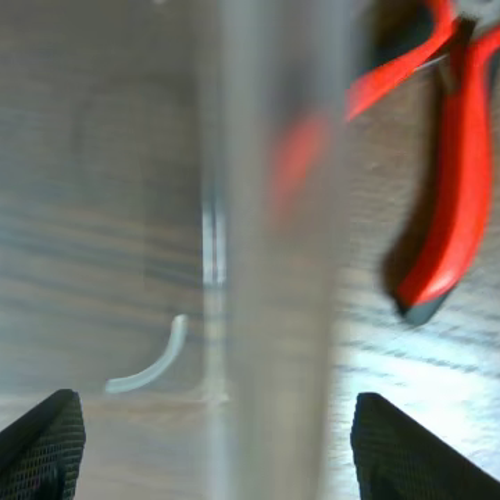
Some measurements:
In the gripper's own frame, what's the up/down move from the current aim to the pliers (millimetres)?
up 75 mm
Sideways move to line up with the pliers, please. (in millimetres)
right 62 mm
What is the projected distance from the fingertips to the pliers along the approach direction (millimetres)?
54 mm
